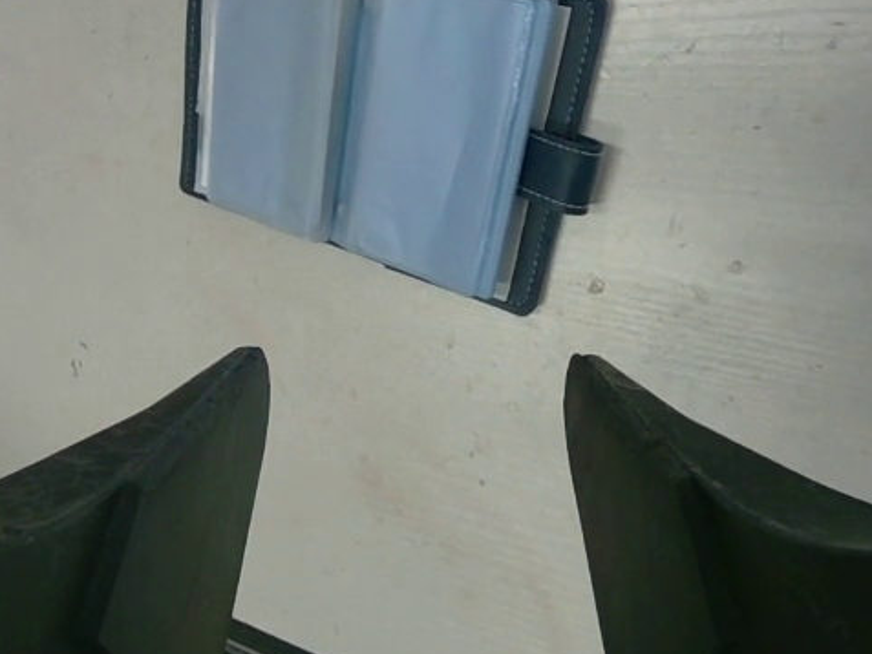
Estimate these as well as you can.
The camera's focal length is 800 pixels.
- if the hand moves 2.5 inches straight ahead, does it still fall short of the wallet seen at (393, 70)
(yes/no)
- Yes.
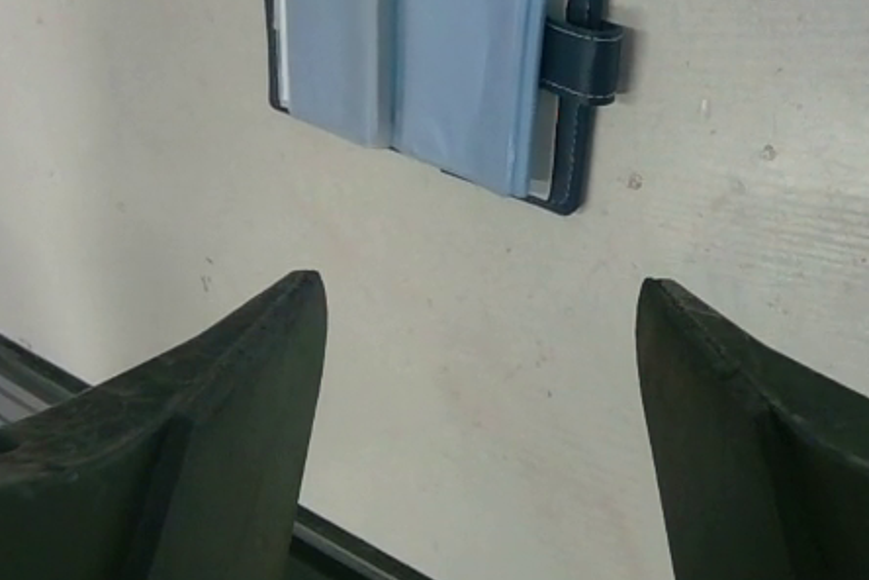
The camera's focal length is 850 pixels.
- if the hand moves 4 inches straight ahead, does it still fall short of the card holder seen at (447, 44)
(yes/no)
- Yes.
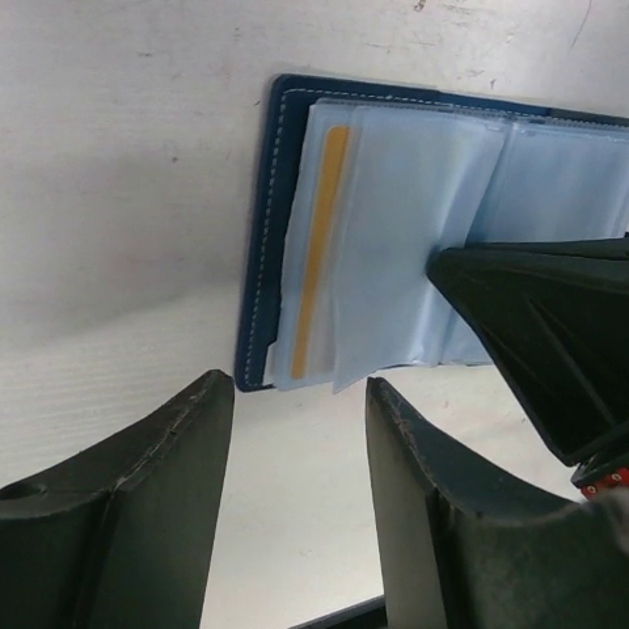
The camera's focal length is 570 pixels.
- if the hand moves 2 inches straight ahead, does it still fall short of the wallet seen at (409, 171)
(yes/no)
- Yes.
